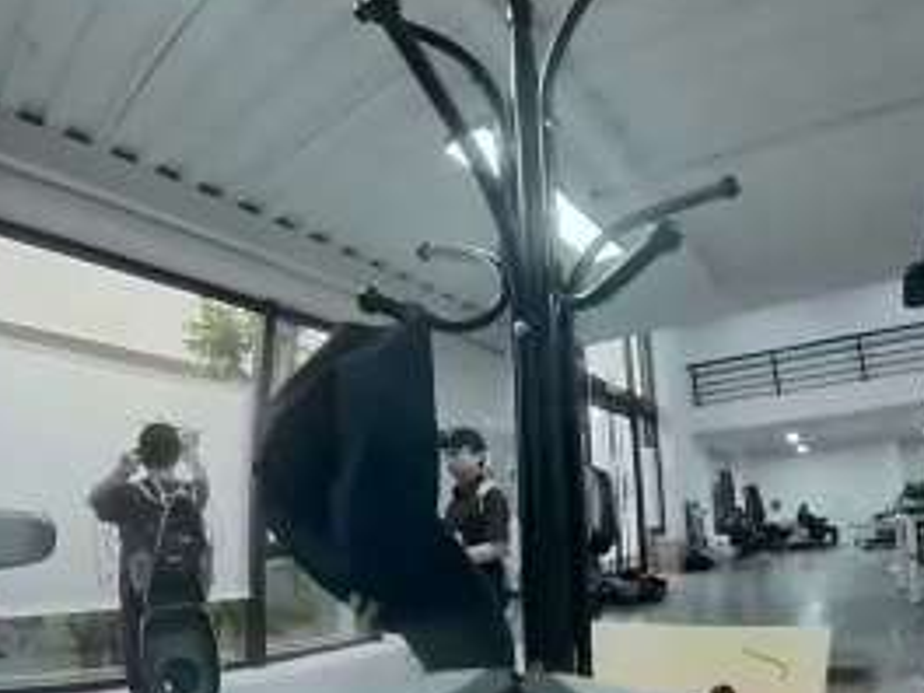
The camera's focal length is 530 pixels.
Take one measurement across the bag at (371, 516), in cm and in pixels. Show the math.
Real span ≈ 19.3 cm
Edge pixels: (327, 343), (403, 638)
Span in the image = √((403 - 327)² + (638 - 343)²) = 305 px
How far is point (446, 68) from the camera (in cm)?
181.1
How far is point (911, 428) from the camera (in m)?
4.512
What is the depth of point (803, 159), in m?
2.340
